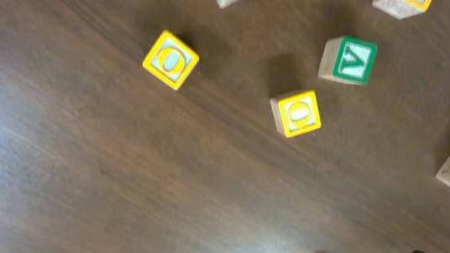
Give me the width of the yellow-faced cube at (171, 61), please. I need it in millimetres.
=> 31 mm
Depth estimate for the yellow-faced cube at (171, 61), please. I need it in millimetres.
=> 219 mm
